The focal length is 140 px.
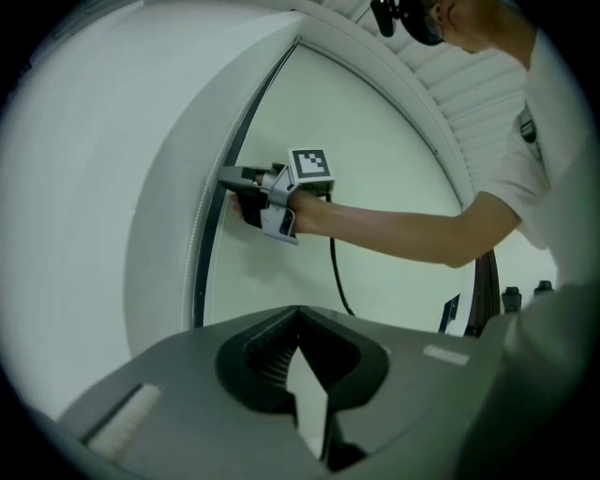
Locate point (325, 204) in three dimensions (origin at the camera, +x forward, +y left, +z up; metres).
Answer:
(0.228, -0.047, 0.056)

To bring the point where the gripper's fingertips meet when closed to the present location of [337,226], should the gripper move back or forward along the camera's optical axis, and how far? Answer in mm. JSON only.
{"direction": "forward", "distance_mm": 116}

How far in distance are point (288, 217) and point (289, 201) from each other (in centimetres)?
2.6

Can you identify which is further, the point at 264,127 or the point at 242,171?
the point at 264,127

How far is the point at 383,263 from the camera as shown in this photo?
0.442m

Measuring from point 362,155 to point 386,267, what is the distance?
1.379 feet

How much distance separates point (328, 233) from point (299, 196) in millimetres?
80

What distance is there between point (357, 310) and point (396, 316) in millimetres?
256

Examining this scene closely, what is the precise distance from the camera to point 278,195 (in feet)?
0.693

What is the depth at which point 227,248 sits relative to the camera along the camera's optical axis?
0.268 meters

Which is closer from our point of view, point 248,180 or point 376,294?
point 248,180

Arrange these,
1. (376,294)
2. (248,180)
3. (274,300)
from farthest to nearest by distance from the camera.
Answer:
(376,294) > (274,300) > (248,180)

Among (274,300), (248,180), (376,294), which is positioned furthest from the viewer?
(376,294)

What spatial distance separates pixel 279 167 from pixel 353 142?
1.335 feet

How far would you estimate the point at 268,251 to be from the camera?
298 millimetres

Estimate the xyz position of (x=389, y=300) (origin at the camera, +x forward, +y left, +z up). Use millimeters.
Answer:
(451, -346, -233)

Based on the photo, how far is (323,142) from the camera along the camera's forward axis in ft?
1.267

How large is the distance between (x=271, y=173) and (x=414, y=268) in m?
0.707

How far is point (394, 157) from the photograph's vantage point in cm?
56.7

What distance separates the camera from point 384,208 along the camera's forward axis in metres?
0.470

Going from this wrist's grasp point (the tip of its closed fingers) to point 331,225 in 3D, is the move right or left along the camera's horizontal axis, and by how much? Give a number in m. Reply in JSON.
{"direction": "right", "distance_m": 0.048}

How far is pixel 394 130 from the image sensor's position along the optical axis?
62.5cm

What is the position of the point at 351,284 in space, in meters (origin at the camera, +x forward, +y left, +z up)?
(0.378, -0.153, -0.131)

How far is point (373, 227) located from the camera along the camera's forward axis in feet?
0.697

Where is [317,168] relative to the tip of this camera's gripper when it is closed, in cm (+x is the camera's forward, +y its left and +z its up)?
(9.8, -2.4, 16.4)

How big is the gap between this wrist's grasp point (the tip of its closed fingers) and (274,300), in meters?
0.210

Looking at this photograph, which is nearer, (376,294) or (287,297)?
(287,297)
